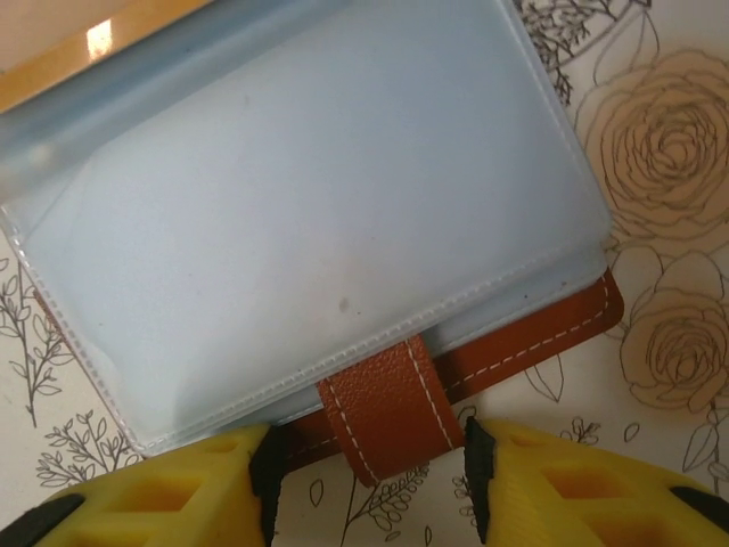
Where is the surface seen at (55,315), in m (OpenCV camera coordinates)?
(-0.064, 0.009, 0.090)

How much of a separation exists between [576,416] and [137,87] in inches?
4.43

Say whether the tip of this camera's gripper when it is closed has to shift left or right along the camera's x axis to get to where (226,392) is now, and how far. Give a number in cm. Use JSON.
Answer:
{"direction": "left", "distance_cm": 3.0}

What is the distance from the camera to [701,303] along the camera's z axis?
93 millimetres

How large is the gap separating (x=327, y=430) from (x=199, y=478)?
31 mm

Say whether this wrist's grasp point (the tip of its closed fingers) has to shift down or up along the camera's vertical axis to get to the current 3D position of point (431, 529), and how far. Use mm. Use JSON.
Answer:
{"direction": "down", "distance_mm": 23}

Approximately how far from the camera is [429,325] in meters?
0.086

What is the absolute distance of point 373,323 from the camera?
8.4 centimetres

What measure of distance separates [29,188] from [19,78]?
21 millimetres

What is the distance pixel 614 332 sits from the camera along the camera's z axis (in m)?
0.094

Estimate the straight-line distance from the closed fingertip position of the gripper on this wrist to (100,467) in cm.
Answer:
6.1

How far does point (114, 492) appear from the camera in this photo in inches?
2.50

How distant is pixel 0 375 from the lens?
0.095 meters

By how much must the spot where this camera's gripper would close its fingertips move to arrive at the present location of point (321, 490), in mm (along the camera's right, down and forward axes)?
(-11, 13, 6)

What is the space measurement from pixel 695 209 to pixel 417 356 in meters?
0.065

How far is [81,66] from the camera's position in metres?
0.077

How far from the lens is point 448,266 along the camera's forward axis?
0.279 feet

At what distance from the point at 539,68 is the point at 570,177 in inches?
0.84

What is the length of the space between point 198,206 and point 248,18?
0.120ft

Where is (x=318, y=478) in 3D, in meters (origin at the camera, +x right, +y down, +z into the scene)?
(-0.011, 0.046, 0.098)

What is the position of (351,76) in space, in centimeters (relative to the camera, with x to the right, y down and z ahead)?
(-0.3, -3.7, 8.3)

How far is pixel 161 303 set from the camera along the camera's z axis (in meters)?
0.091
